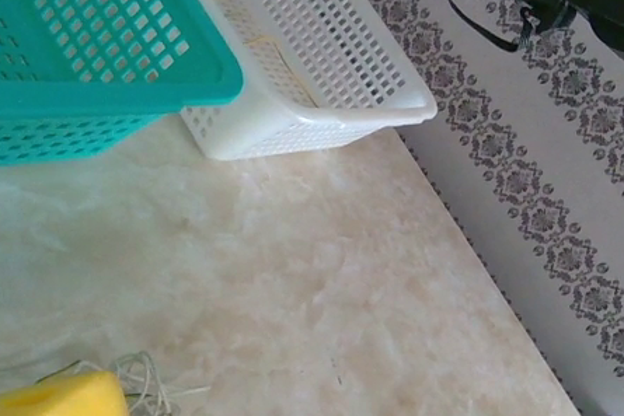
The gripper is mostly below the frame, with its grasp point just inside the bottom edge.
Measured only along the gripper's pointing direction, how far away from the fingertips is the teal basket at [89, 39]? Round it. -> 29 centimeters
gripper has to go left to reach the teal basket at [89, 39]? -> yes
